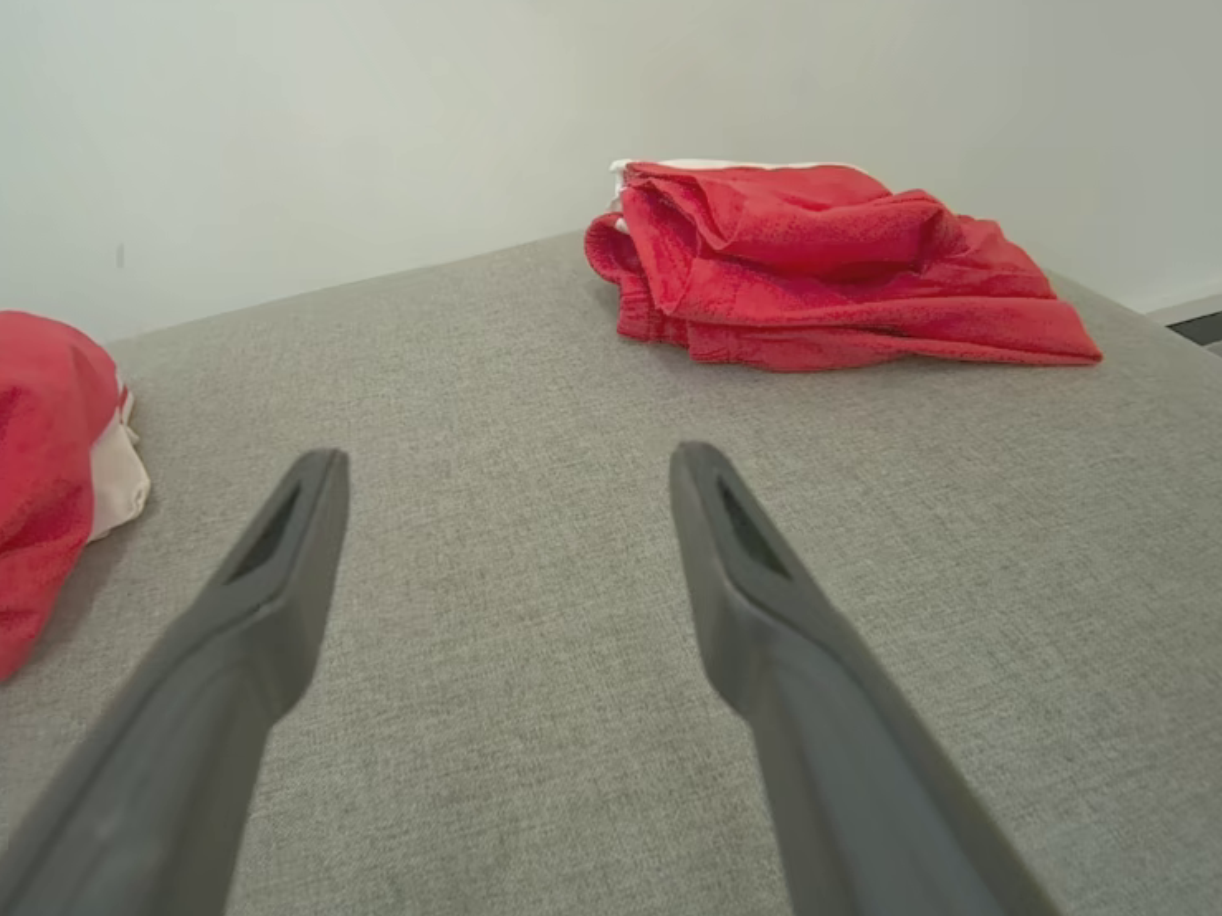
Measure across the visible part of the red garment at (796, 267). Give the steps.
Actual size ≈ 17.6 cm
Edge pixels: (590, 264), (1040, 271)
Size in the image = sqrt((1040 - 590)^2 + (271 - 264)^2) = 450 px
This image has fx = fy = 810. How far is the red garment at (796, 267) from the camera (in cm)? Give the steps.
Distance = focal length * actual size / size in the image = 810 * 17.6 / 450 = 31.7 cm
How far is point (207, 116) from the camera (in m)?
0.54
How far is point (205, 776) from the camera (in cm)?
6.8
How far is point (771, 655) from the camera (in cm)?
8.1
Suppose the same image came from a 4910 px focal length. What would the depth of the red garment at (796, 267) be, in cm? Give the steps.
Distance = focal length * actual size / size in the image = 4910 * 17.6 / 450 = 192.0 cm
